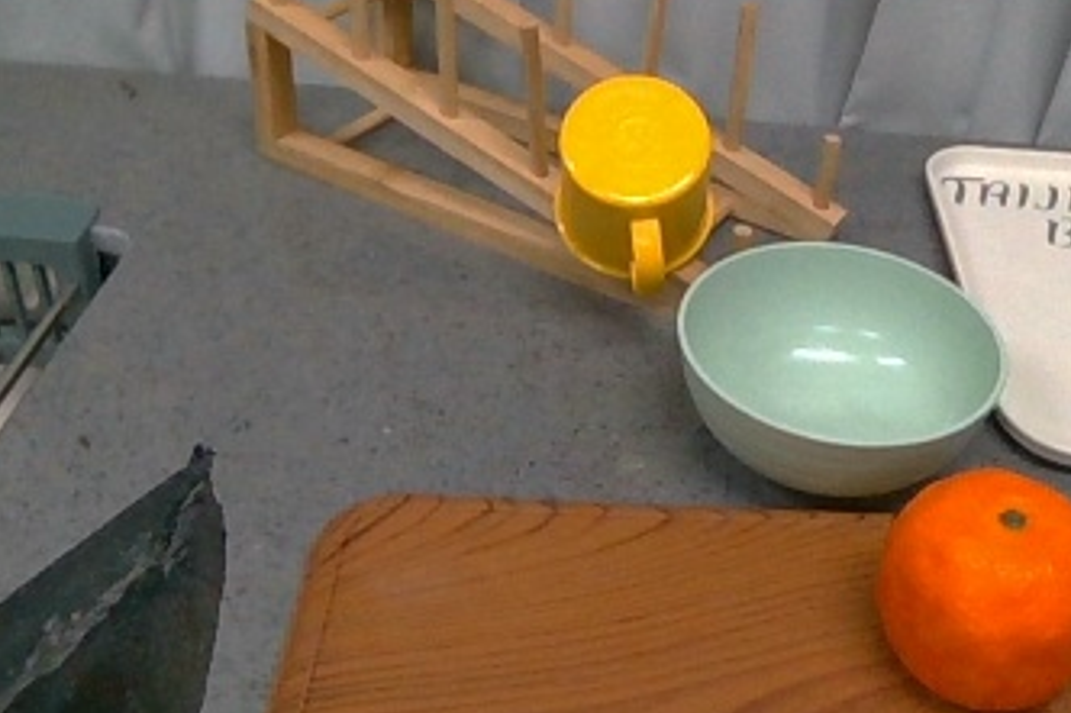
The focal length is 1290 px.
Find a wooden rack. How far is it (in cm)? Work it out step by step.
Pixel: (362, 33)
Endpoints: (254, 82), (622, 72)
Apparent span = sqrt((622 - 254)^2 + (82 - 72)^2) = 368 px
Real span ≈ 20.6 cm
Distance = focal length * real span / apparent span = 1290 * 20.6 / 368 = 72.2 cm
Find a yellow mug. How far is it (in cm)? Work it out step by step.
Pixel: (637, 133)
Endpoints: (633, 75), (633, 285)
Apparent span = 285 - 75 = 210 px
Real span ≈ 9.4 cm
Distance = focal length * real span / apparent span = 1290 * 9.4 / 210 = 57.7 cm
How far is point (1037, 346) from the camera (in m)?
0.631
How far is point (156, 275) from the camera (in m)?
0.648
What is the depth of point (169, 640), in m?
0.088
